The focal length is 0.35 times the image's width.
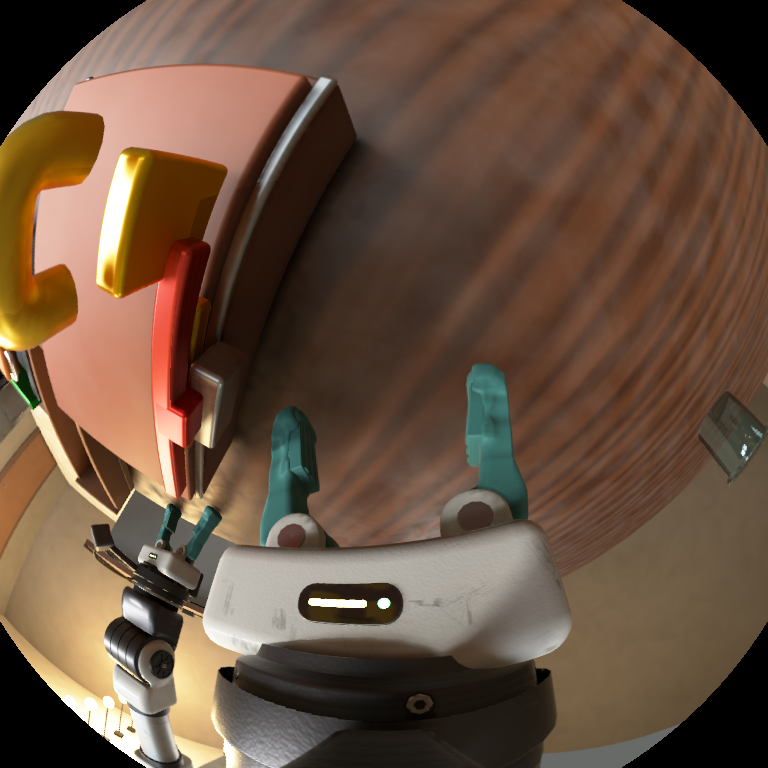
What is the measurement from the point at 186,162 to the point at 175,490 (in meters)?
0.117

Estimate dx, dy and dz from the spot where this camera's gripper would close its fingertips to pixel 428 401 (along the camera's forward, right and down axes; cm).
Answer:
(4.4, 2.7, 0.2)

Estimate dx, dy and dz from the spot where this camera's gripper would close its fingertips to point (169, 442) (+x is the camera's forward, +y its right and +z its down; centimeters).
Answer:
(-5.3, -7.3, 1.0)

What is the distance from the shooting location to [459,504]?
6.2 centimetres

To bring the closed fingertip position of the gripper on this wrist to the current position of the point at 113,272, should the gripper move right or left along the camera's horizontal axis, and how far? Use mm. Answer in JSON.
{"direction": "left", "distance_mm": 49}

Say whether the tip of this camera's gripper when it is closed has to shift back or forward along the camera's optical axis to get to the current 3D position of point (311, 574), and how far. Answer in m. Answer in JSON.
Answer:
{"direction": "back", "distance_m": 0.081}

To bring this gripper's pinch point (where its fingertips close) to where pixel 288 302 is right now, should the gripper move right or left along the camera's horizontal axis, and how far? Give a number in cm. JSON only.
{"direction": "left", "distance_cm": 5.2}

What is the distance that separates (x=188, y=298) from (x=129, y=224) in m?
0.025

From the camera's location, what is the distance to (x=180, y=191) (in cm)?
3.2

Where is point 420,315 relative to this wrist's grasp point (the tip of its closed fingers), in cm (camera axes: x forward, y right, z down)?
(1.5, 1.8, -4.5)

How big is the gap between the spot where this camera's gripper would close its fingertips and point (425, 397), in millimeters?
49

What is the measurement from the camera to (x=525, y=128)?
0.079 meters

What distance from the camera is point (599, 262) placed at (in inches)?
4.48

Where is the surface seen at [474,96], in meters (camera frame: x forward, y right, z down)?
(0.073, 0.044, -0.139)

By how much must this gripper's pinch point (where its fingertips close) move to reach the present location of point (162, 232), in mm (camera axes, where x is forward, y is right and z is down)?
(-89, -44, -38)

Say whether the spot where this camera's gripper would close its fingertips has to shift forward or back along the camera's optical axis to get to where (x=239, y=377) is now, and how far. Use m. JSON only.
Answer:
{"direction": "back", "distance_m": 0.036}

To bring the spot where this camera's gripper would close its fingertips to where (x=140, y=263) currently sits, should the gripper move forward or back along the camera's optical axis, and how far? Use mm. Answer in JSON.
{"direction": "back", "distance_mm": 90}

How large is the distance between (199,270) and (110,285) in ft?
0.072

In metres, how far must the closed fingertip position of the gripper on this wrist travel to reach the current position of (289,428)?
0.044

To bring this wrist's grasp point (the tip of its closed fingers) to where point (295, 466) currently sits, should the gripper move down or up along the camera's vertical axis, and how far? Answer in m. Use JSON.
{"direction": "down", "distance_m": 0.020}
